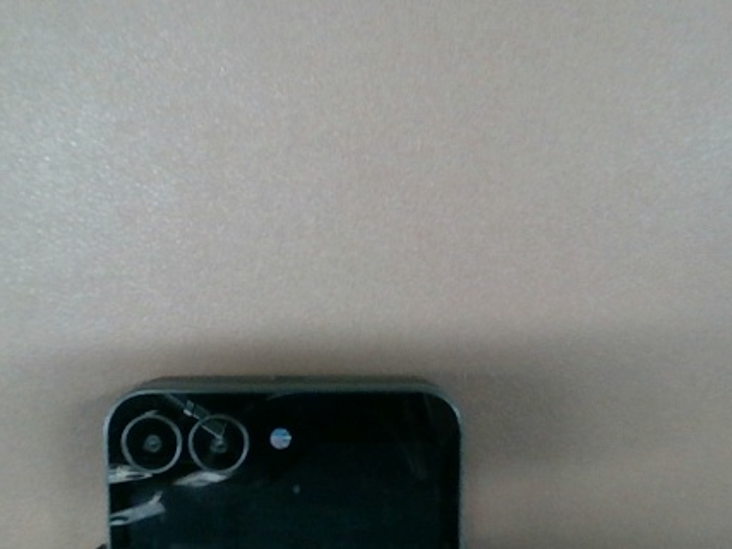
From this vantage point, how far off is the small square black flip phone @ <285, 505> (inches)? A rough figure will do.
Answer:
About 5 inches.
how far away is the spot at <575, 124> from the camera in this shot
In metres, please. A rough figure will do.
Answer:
It's roughly 0.16 metres from the lens.
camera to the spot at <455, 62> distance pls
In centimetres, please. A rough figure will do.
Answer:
Looks like 15 centimetres.
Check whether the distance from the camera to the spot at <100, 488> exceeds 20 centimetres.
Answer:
no
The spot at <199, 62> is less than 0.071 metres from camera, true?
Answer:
no
